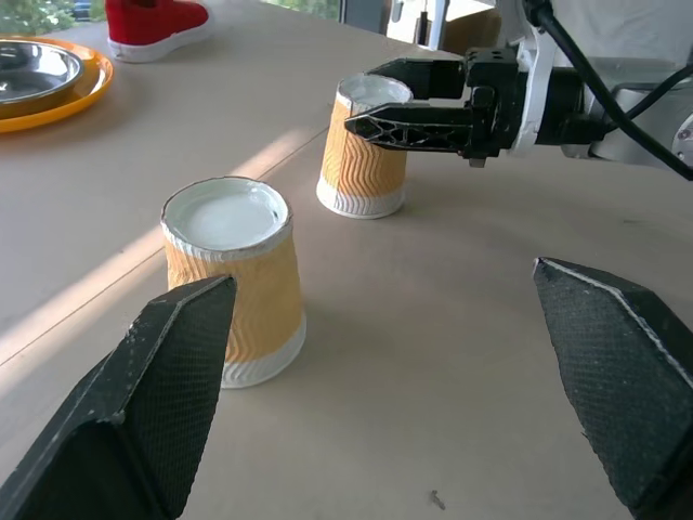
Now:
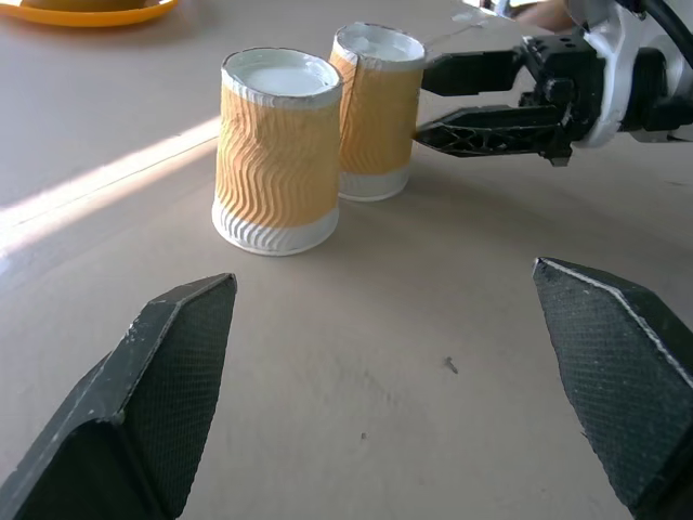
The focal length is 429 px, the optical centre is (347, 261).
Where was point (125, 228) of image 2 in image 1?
hidden
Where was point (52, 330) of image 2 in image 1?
out of view
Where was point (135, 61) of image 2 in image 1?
[70, 162]
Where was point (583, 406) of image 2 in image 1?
on the gripper
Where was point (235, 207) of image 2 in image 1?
hidden
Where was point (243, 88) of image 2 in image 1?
[187, 246]
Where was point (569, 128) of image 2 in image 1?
moved
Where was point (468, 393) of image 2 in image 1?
out of view
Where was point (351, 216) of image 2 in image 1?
[318, 321]
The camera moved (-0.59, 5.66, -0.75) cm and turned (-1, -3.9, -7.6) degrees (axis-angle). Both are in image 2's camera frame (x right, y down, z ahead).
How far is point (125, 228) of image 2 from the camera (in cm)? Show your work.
Match in image 1: hidden, so can't triangulate
Depth ≈ 22.1 cm
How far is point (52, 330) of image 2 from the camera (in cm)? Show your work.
Match in image 1: out of view, so can't triangulate
Depth ≈ 17.3 cm
